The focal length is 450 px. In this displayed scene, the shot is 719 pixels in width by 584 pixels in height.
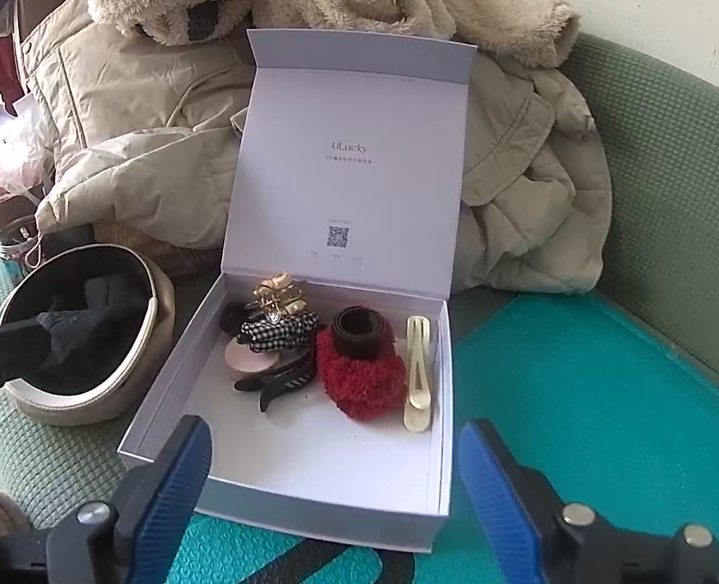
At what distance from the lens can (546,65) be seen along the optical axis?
0.476 meters

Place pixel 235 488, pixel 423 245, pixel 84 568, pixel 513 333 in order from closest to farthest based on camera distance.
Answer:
1. pixel 84 568
2. pixel 235 488
3. pixel 423 245
4. pixel 513 333

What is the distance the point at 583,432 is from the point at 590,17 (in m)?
0.621

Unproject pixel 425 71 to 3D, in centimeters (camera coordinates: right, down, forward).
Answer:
(6.9, -22.6, 41.7)

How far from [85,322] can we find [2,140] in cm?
32.3

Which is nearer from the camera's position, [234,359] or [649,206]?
[234,359]

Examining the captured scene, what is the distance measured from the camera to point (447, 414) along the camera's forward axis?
31.9 centimetres

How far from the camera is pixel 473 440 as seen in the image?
0.357 feet

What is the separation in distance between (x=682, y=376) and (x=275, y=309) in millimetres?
491

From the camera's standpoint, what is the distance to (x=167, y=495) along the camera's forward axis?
8.2 centimetres

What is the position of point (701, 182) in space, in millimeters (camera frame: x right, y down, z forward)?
(432, -140, 429)

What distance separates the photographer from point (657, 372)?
44.6 cm

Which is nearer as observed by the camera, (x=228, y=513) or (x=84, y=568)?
(x=84, y=568)

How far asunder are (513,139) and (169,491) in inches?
21.63

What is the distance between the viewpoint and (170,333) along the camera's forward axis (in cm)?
38.5

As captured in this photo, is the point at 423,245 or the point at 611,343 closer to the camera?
the point at 423,245

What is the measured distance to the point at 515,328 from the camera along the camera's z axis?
1.596 ft

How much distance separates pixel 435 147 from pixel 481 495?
381 millimetres

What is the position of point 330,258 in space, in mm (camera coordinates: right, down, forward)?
(-28, -32, 427)

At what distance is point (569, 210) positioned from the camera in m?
0.514

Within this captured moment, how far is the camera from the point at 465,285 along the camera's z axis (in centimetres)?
50.6

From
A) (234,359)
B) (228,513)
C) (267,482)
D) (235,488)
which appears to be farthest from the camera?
(234,359)

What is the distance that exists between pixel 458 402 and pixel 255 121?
1.132 ft
